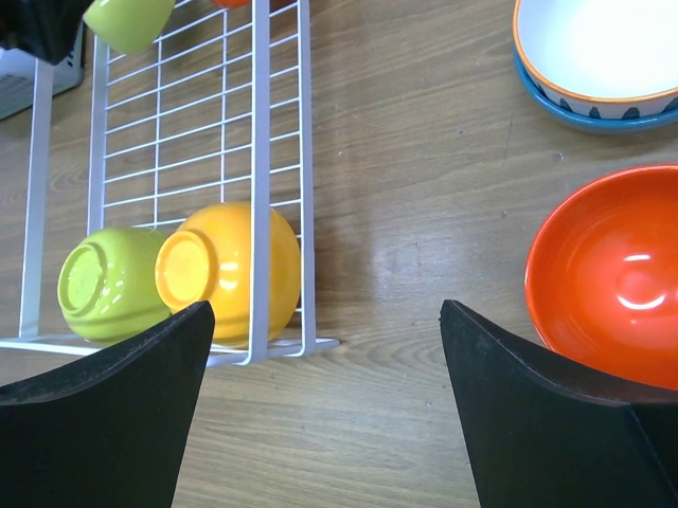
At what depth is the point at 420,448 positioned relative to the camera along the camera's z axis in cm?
28.9

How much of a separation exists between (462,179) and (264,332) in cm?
17.0

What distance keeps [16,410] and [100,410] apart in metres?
0.021

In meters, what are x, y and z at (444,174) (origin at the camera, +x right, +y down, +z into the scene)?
(0.073, -0.059, 0.297)

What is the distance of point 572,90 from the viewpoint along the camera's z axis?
20.2 centimetres

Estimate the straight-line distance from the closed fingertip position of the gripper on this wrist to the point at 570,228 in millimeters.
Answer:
147

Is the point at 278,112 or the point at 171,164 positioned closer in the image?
the point at 278,112

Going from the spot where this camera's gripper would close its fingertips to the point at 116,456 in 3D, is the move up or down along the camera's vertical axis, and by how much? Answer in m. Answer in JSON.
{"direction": "down", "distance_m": 0.022}

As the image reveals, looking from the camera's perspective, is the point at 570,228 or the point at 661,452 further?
the point at 570,228

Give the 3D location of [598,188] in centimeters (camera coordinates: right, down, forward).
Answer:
(12.5, -3.3, 20.1)

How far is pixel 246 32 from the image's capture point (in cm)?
40.7

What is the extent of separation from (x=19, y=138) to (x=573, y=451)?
78.8 cm

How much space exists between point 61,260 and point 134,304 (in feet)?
0.936

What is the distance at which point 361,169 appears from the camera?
330mm

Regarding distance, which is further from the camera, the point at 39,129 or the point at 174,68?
the point at 174,68

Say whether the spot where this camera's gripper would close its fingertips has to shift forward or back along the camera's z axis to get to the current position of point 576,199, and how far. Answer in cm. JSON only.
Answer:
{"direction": "forward", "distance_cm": 5.5}

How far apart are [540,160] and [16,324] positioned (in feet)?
2.226

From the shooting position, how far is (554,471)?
70 millimetres

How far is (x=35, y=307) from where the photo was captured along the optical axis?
0.365 metres

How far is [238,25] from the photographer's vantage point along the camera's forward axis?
1.353ft

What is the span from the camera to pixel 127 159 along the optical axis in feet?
1.579

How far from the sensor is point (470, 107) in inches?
11.50

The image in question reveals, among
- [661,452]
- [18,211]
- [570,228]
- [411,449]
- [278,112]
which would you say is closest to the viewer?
[661,452]

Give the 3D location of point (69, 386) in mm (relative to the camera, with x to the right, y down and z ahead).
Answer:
(-51, 24, 77)

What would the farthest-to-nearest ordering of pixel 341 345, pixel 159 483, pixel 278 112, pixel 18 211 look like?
1. pixel 18 211
2. pixel 278 112
3. pixel 341 345
4. pixel 159 483

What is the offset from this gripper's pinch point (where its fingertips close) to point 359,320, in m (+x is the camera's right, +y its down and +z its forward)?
(0.020, 0.029, 0.170)

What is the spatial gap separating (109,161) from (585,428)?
0.558 metres
